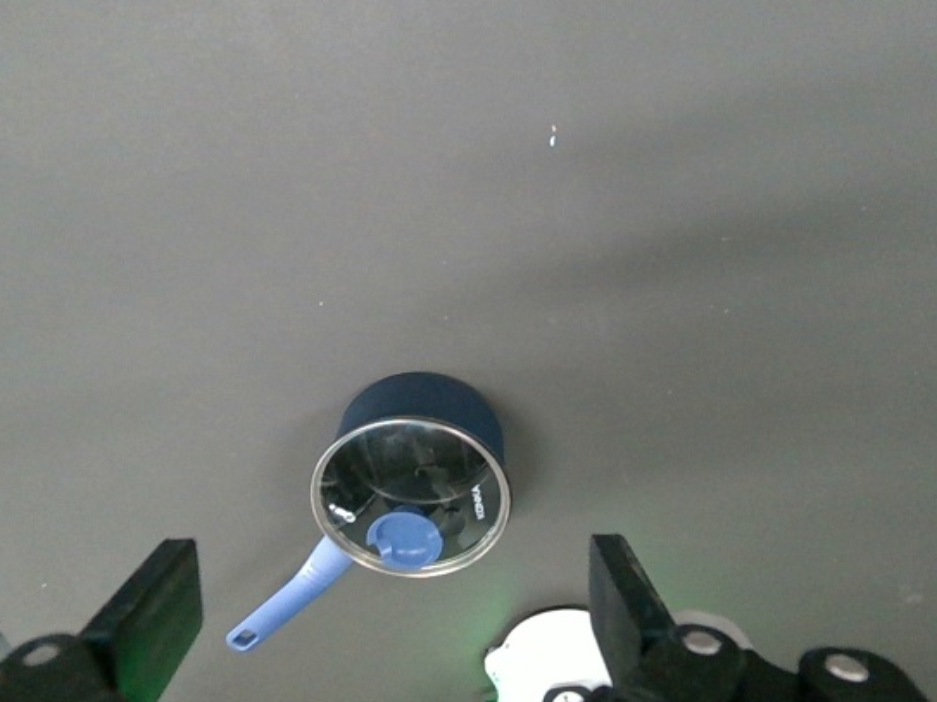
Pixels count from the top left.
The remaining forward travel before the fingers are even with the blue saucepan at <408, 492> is 41.6 centimetres.
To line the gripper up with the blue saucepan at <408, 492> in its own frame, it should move 1.8 centimetres left and 12.1 centimetres down.
